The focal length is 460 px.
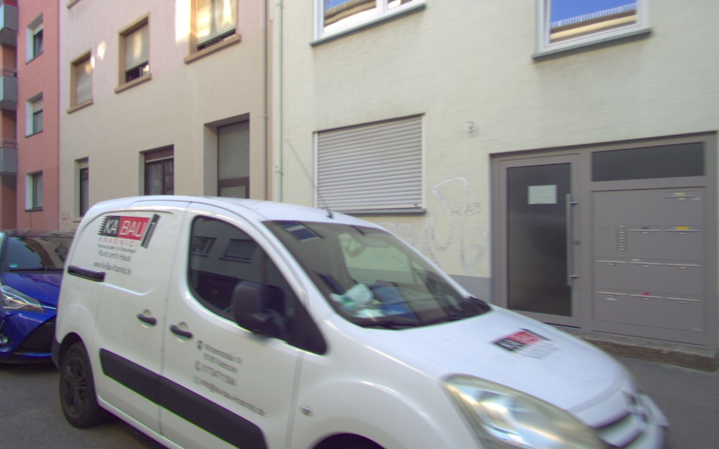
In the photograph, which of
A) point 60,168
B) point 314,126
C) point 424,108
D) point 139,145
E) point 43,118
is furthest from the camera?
point 43,118

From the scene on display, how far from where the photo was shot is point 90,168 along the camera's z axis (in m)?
12.9

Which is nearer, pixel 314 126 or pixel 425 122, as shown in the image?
pixel 425 122

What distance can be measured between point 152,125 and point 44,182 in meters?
7.44

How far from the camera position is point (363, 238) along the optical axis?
2.84 meters

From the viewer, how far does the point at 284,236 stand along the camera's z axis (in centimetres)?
237

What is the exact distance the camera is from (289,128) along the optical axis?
308 inches

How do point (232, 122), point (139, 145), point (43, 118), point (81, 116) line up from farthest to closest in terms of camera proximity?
point (43, 118)
point (81, 116)
point (139, 145)
point (232, 122)

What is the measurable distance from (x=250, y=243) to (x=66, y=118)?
1404 cm

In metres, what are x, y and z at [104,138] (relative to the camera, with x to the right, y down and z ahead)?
(-7.15, -2.35, 12.32)

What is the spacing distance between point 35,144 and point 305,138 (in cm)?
1347

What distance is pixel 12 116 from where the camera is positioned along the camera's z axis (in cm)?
1850

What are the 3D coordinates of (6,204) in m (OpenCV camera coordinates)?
(-15.00, -0.82, 18.37)

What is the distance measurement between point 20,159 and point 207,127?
12.2m

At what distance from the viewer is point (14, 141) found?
18.6 m

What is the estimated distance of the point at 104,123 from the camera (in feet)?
40.2

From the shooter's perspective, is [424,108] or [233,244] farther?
[424,108]

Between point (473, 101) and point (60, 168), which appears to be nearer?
point (473, 101)

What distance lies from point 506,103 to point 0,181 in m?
21.2

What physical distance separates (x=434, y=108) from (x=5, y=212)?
20101 millimetres

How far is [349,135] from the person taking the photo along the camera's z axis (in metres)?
7.18

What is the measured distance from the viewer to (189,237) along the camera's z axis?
9.01 feet

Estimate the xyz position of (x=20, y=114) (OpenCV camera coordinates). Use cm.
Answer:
(-1307, -413, 1669)
